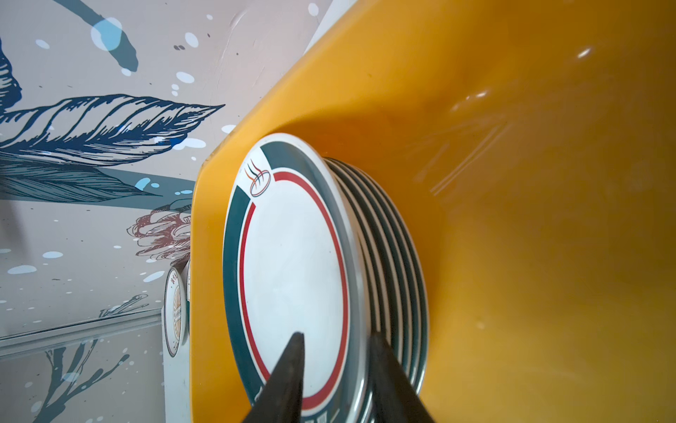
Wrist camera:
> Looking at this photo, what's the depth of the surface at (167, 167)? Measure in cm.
33 cm.
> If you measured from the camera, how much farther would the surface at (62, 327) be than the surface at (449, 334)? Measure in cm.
49 cm.
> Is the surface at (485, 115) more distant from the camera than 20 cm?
No.
